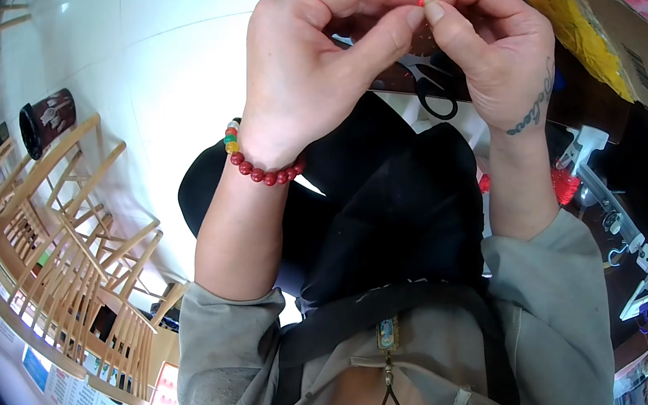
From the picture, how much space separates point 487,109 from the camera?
122mm

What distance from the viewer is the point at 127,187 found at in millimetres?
1025

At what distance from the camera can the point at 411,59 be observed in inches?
8.11

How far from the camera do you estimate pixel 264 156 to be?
0.463 feet

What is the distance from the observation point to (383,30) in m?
0.101

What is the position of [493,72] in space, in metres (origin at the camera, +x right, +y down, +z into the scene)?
(0.087, -0.068, 0.100)

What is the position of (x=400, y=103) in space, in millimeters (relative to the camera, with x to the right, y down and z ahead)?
(205, -267, 642)

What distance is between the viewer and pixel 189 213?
10.58 inches

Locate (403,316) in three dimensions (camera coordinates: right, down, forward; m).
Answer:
(0.066, 0.097, 0.197)

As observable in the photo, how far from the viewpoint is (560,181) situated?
27.6 centimetres

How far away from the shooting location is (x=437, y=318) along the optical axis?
18.3 cm

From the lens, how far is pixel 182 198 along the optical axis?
0.872ft
